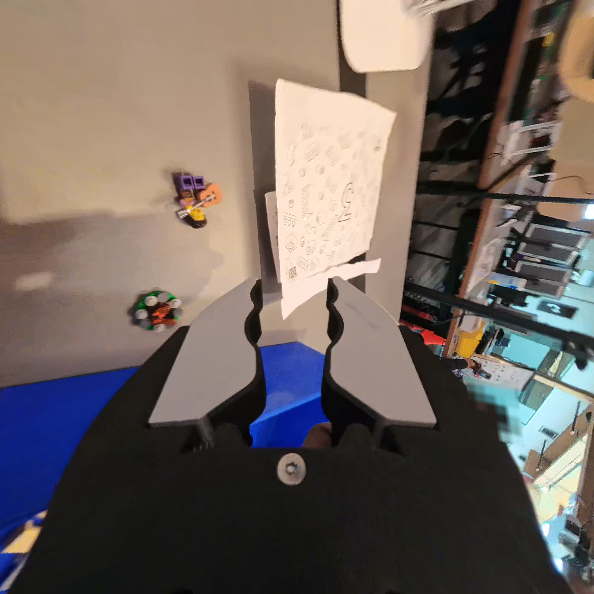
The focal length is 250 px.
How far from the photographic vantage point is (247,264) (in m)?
0.24

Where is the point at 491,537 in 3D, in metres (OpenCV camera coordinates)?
(0.032, 0.040, 0.041)

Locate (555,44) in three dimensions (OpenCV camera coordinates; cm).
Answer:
(115.0, -112.2, 110.7)

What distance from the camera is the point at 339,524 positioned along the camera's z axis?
0.04m

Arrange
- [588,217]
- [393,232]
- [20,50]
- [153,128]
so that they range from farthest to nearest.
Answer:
[588,217]
[393,232]
[153,128]
[20,50]

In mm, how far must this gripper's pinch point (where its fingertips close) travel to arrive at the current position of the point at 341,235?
164

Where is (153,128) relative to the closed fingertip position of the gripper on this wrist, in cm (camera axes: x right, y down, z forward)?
(-8.9, -9.8, 1.3)

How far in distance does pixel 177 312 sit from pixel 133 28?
0.17m

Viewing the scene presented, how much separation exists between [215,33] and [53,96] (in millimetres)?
105

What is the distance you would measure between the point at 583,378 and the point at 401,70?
24.022ft

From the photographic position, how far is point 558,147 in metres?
1.18

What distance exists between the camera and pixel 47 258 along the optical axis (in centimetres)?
14.4

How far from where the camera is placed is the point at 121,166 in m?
0.15

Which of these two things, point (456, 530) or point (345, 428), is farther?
point (345, 428)

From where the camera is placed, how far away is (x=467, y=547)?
4.0cm

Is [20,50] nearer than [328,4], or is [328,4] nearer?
[20,50]

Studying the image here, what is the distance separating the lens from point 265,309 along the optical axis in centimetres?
27.8

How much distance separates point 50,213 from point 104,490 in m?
0.16

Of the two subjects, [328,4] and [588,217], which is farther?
[588,217]

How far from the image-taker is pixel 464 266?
155.8cm

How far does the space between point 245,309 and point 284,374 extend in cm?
14.8

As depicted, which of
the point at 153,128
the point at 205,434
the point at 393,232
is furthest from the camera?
the point at 393,232

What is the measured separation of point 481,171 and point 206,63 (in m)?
1.45

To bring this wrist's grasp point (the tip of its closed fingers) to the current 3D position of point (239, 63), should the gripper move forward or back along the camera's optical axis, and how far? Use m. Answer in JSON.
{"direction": "forward", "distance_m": 0.033}

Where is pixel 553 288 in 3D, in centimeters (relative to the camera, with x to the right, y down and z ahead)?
(192.5, -6.4, 186.9)

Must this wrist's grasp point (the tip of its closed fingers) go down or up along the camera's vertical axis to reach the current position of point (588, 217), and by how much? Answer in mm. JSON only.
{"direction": "up", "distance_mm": 599}

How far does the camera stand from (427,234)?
2615 millimetres
